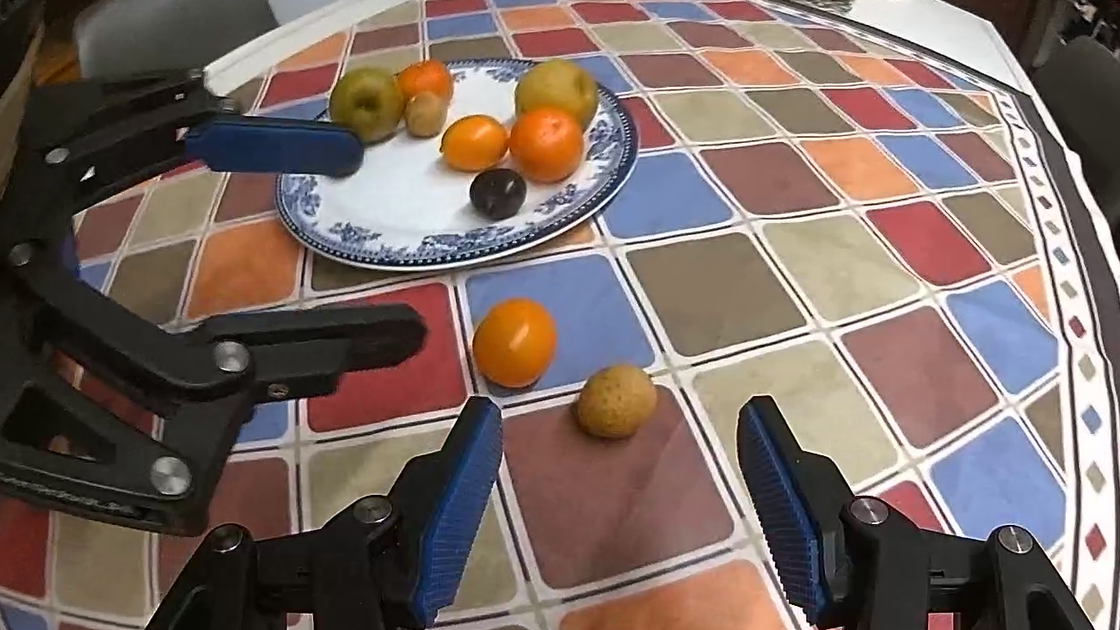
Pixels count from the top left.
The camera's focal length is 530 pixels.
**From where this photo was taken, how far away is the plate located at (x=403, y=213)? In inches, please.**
10.1 inches

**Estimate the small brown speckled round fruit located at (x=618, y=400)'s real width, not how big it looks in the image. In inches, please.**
1.1 inches

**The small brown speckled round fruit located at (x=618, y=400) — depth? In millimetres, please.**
171 millimetres

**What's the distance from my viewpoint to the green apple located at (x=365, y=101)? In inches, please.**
11.0 inches

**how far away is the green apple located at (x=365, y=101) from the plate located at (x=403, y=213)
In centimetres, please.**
8.4 centimetres

